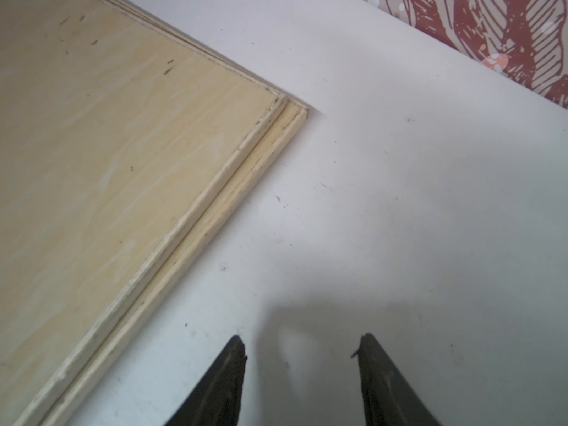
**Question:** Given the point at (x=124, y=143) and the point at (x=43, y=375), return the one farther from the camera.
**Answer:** the point at (x=124, y=143)

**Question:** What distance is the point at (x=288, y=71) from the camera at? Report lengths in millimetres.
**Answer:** 164 millimetres

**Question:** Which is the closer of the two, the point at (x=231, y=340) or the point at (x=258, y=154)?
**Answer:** the point at (x=231, y=340)

